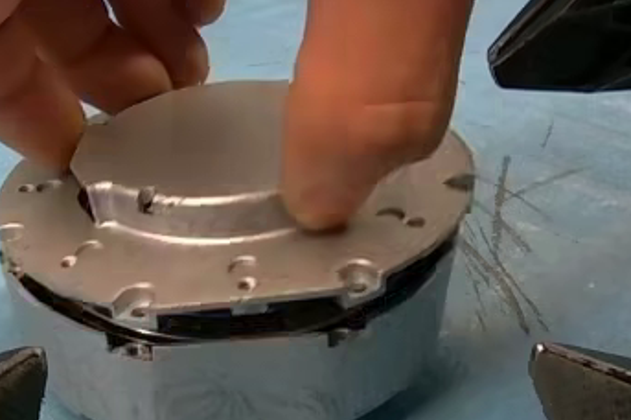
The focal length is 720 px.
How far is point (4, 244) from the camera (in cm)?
12.9
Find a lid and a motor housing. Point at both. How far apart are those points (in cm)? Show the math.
Lid: at (214, 212), depth: about 12.0 cm
Motor housing: at (230, 387), depth: about 12.3 cm
Difference in the image plane: about 2.9 cm
Depth difference = 12.3 - 12.0 = 0.3 cm
Straight-line distance = sqrt(difference in the image plane^2 + depth difference^2) = sqrt(2.9^2 + 0.3^2) = 2.9 cm
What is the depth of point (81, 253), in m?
0.125
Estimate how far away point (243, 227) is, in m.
0.121
